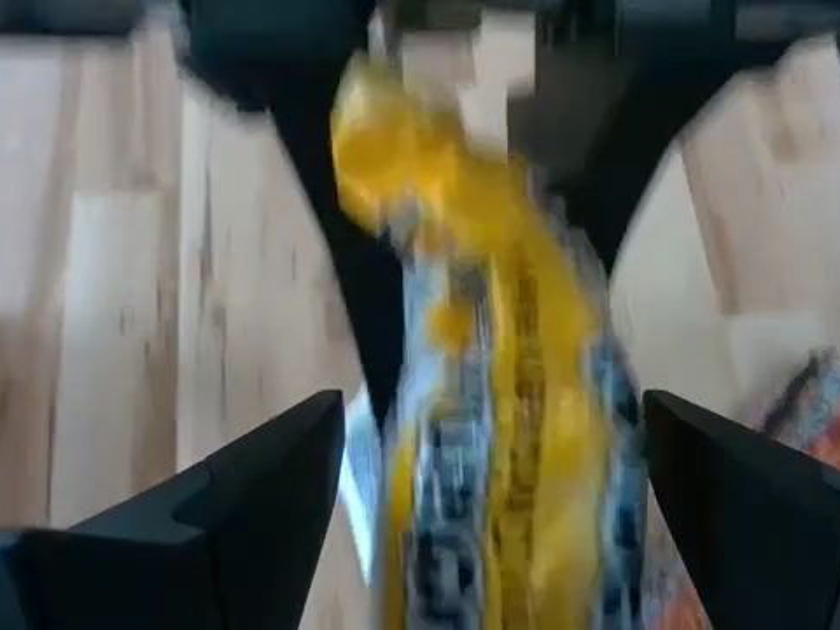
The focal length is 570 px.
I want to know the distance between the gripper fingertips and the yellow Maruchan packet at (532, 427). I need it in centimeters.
3.9 centimetres.
